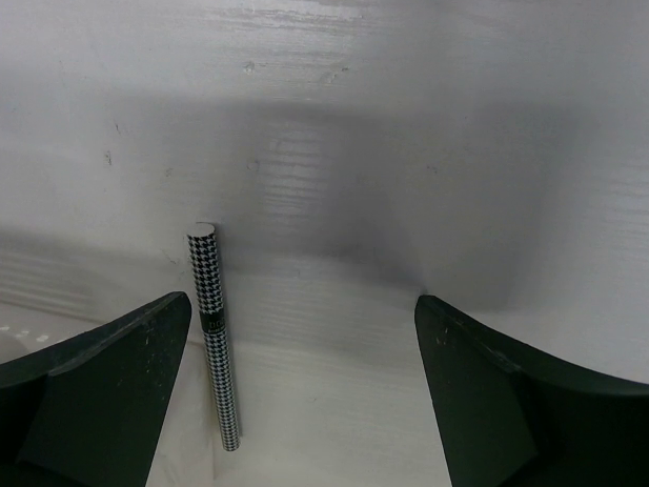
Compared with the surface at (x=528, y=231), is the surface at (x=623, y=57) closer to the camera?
Yes.
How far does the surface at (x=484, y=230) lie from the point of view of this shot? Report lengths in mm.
131 mm.
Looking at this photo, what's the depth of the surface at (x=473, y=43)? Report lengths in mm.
105 mm.
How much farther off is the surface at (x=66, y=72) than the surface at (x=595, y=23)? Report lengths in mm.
24 mm.
